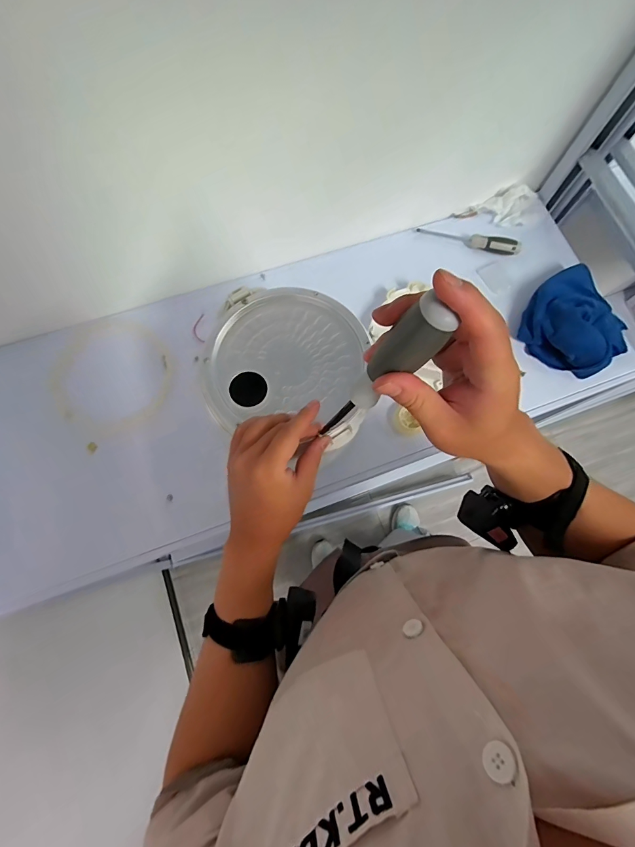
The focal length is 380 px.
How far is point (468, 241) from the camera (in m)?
0.699
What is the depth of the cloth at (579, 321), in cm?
64.8
